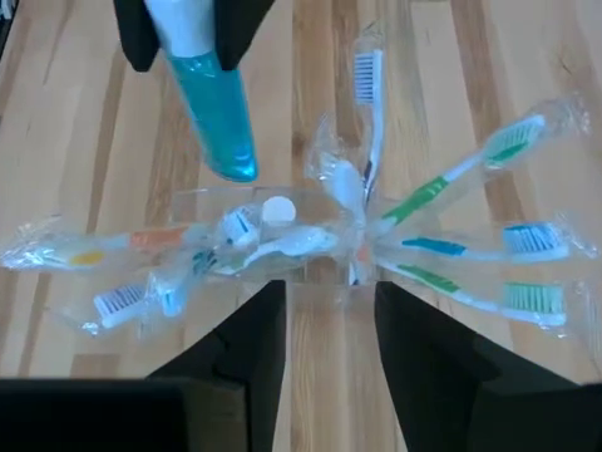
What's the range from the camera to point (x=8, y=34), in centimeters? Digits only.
44.3
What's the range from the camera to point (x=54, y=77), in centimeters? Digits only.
42.1
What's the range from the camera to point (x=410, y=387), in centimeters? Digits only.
8.1
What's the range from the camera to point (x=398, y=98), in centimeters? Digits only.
40.3
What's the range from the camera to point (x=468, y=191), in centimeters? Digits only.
36.8
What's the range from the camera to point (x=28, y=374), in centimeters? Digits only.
31.7
